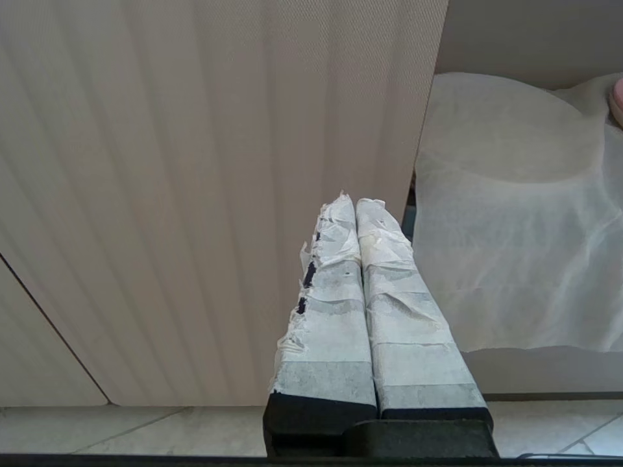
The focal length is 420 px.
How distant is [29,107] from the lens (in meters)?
0.327

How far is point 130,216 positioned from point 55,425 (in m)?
0.547

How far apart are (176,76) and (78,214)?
180mm

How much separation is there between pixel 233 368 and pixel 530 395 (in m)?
0.535

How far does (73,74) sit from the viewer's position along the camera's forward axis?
308mm

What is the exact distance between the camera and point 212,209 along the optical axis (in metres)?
0.397

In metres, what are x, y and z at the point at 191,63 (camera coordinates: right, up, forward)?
(-0.084, 0.119, 0.301)

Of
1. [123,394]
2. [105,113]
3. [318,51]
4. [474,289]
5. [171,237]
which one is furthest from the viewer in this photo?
[123,394]

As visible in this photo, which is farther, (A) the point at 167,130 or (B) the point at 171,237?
(B) the point at 171,237

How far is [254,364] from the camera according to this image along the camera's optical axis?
0.602m

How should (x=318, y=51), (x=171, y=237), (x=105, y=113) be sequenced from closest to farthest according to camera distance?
(x=318, y=51), (x=105, y=113), (x=171, y=237)

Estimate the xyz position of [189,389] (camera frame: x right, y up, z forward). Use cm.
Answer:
(-18.8, -24.1, 66.1)

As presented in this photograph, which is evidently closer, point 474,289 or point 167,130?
point 167,130

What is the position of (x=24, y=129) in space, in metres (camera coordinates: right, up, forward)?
(-0.225, 0.082, 0.340)

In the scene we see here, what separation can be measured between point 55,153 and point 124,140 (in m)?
0.062

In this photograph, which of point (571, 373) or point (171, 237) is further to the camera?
point (571, 373)

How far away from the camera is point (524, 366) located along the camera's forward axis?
665mm

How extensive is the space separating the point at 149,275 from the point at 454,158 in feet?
1.164

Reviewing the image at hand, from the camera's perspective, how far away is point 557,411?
0.751 m

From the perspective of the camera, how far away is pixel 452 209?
443 millimetres

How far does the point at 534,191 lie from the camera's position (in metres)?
0.437

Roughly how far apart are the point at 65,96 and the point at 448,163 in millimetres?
358

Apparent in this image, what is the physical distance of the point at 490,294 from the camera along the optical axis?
20.25 inches
